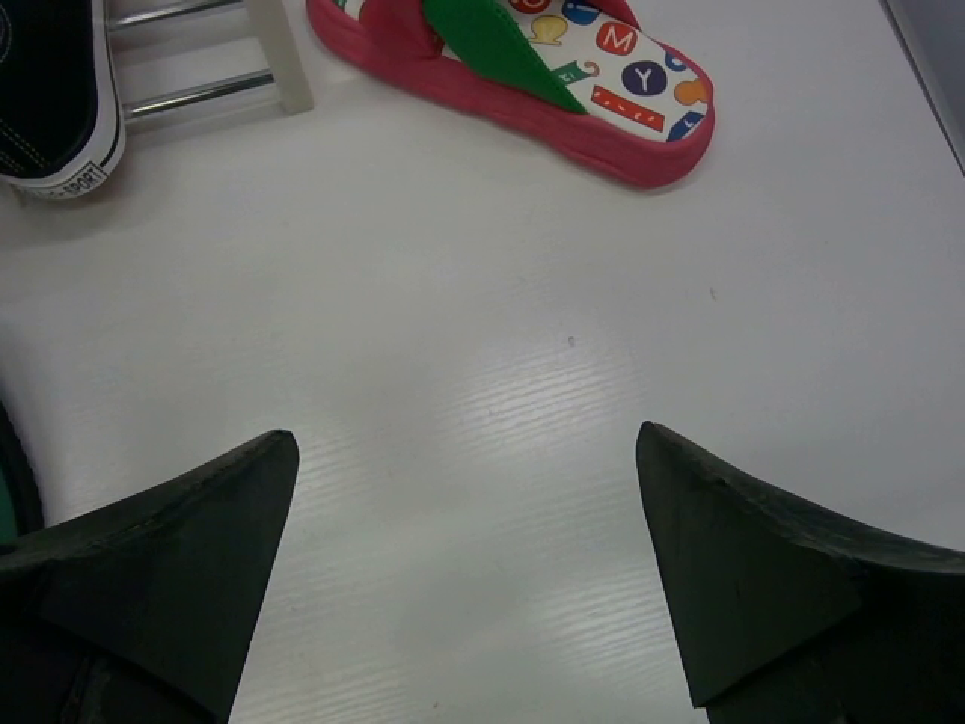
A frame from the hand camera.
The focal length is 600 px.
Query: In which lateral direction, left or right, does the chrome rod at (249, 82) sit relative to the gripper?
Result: left
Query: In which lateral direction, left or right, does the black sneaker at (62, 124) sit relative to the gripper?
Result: left
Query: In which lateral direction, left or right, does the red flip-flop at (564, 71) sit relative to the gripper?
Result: right
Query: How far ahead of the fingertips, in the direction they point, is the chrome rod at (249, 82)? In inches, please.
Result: about 10.2 in
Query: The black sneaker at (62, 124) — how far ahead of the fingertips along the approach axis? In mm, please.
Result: about 180 mm
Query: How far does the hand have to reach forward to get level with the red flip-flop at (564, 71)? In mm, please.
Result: about 259 mm
